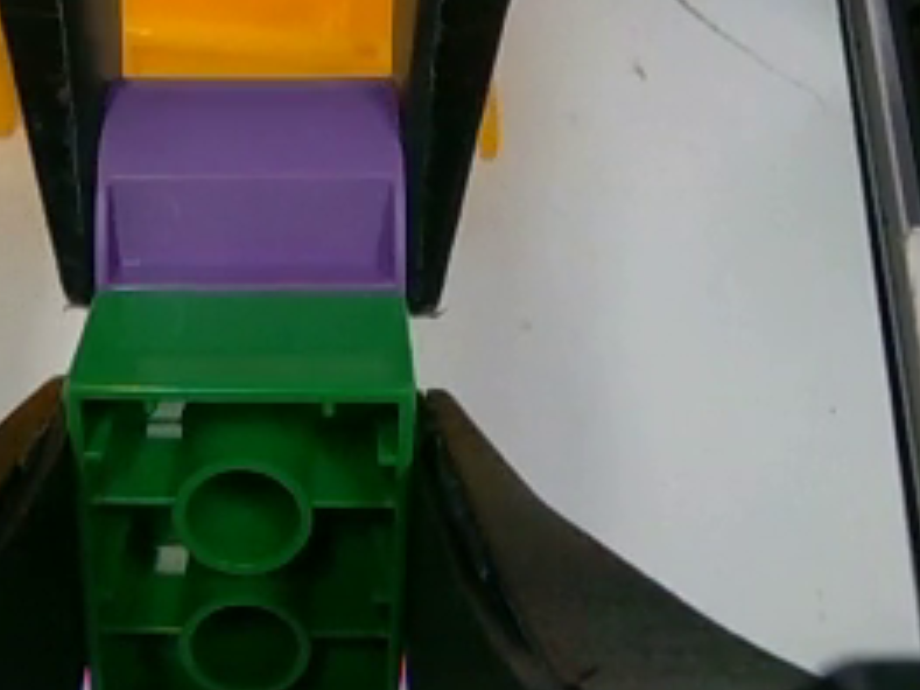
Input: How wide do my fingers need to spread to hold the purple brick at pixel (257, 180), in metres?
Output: 0.022m
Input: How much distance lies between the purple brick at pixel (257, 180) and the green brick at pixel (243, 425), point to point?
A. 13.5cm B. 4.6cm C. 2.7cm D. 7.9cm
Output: C
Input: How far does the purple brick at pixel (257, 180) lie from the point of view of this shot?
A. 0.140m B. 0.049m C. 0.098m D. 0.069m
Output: A
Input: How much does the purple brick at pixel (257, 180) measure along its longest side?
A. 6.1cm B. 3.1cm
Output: B
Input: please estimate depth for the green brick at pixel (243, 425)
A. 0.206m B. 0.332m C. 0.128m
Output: C
